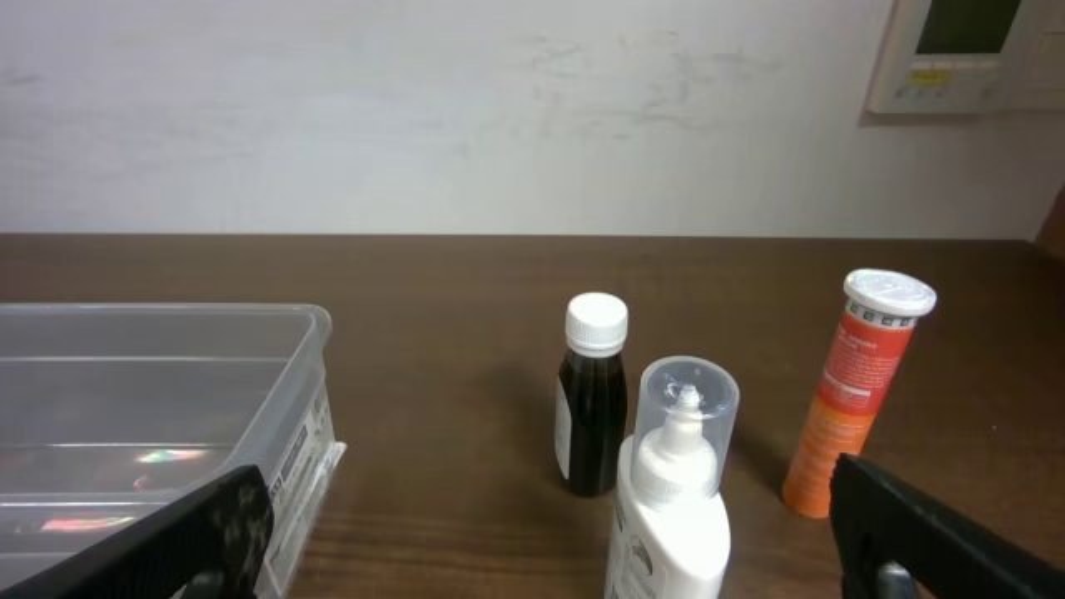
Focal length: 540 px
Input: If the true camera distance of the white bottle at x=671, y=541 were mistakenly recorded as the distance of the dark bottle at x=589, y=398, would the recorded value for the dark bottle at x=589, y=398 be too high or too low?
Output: Too low.
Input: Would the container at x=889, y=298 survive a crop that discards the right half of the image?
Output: No.
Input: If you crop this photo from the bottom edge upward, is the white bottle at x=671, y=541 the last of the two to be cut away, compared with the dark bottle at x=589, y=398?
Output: No.
